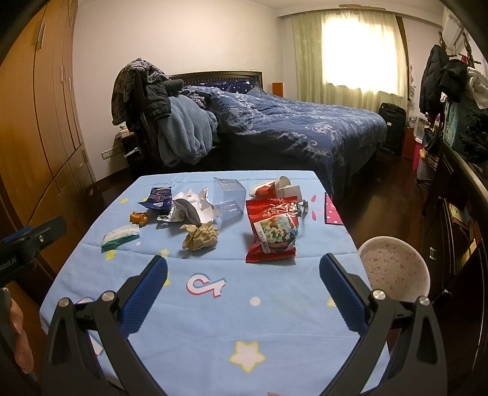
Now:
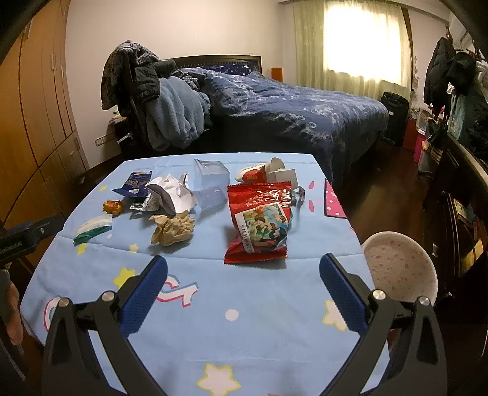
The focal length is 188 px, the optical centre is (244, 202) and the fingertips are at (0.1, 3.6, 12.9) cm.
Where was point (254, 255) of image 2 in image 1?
[270, 255]
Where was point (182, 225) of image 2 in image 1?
[210, 233]
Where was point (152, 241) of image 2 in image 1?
[183, 246]
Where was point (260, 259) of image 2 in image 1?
[275, 258]
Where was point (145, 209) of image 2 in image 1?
[170, 220]
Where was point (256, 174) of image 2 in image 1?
[267, 190]
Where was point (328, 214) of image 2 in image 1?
[328, 222]
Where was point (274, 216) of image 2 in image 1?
[285, 224]
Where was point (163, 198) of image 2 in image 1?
[188, 210]
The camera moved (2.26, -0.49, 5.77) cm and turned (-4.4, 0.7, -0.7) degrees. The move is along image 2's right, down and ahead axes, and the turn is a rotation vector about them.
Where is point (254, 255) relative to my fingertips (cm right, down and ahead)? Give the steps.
In image 1: (270, 255)
Lens distortion: small
With the camera's turn undone = (270, 255) rotated by (4.4, -0.7, 0.7) degrees = (267, 240)
Parallax in y = 240 - 255 = -15 px
Pixels from centre = 240 - 202 = 38 px
Depth = (focal length * move down - pixels from centre * move ahead) / parallax = (188 * (-0.49) - 38 * 5.77) / (-15) = (-92.12 - 219.26) / (-15) = -311.38 / (-15) = 20.8 cm
Right of the camera: about 1.1 cm
Down from the camera: about 6.0 cm
From the fingertips = (right, down, depth) - fingertips = (1.1, 6.0, 20.8) - (0.1, 3.6, 12.9) = (1.0, 2.4, 7.9) cm
Is that point where the fingertips would close? no
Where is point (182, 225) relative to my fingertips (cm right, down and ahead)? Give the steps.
In image 1: (210, 233)
Lens distortion: small
With the camera's turn undone = (210, 233) rotated by (4.4, -0.7, 0.7) degrees = (208, 218)
Parallax in x = 208 - 182 = 26 px
Pixels from centre = 208 - 244 = -36 px
Depth = (focal length * move right - pixels from centre * move ahead) / parallax = (188 * 2.26 - (-36) * 5.77) / 26 = (424.88 - (-207.72)) / 26 = 632.6 / 26 = 24.3 cm
Right of the camera: about -8.3 cm
Down from the camera: about 3.1 cm
From the fingertips = (right, down, depth) - fingertips = (-8.3, 3.1, 24.3) - (0.1, 3.6, 12.9) = (-8.4, -0.5, 11.4) cm
Is that point where the fingertips would close? no
